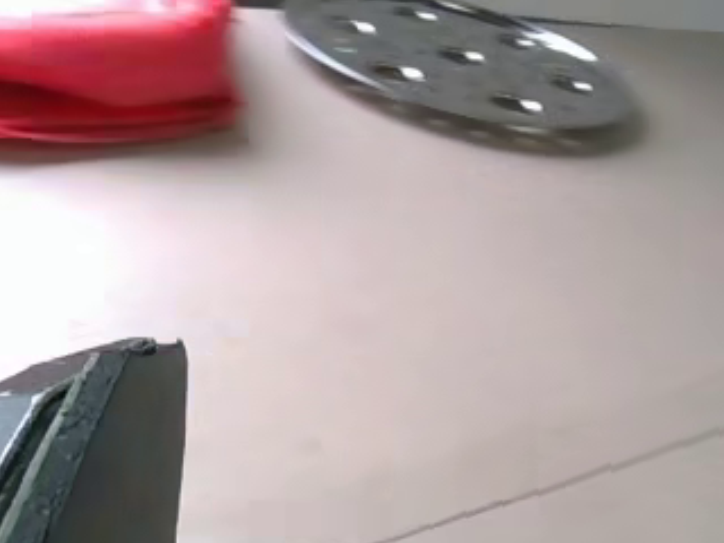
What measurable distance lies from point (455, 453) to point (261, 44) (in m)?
0.334

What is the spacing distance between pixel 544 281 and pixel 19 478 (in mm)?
275

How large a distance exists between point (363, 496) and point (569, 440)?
2.59 inches

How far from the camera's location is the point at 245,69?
1.556ft

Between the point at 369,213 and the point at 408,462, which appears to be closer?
the point at 408,462

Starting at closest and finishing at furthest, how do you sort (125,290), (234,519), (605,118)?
(234,519)
(125,290)
(605,118)

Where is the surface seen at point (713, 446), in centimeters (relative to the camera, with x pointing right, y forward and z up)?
(10.3, 25.4, -5.1)

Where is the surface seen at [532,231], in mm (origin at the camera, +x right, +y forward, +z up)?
(69, 358, 16)

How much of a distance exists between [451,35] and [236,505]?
14.92 inches

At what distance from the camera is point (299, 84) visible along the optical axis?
18.28 inches

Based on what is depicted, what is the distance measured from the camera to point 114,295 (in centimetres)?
28.6

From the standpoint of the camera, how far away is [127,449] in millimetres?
78

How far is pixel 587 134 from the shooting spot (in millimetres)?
456

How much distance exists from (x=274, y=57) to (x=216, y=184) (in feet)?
0.523

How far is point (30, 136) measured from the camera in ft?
1.128

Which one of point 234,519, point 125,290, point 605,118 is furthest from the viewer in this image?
point 605,118

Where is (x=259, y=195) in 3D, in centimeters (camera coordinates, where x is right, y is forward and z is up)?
(-4.0, 35.6, 3.0)

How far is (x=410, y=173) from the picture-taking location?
39.0 cm

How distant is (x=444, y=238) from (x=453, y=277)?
0.088ft

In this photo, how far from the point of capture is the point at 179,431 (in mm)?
97

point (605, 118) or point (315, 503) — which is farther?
point (605, 118)

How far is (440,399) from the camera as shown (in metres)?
0.259

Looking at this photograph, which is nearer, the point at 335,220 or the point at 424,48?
the point at 335,220
